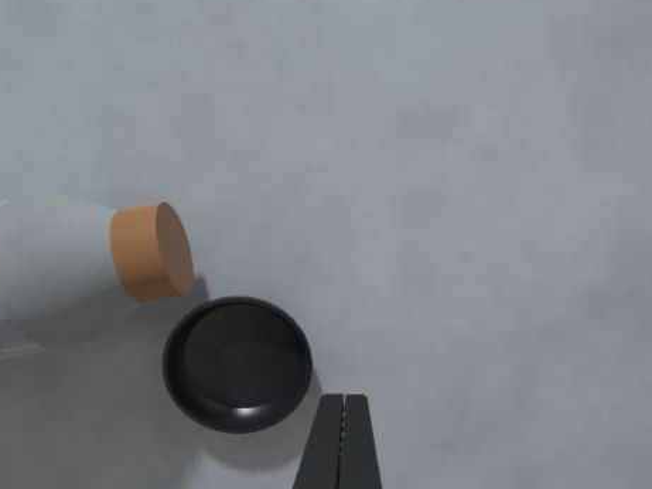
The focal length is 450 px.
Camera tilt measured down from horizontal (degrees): 81 degrees
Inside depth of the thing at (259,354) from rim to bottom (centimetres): 0.9 centimetres
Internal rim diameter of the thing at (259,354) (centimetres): 5.1 centimetres
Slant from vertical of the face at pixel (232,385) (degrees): 90 degrees
